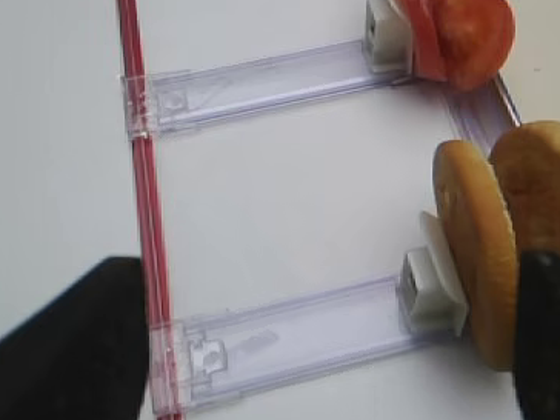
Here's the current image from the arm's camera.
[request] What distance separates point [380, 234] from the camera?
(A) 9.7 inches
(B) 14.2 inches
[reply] (B)
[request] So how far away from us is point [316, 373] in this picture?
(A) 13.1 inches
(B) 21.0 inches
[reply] (A)
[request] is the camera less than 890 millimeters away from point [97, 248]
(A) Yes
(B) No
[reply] (A)
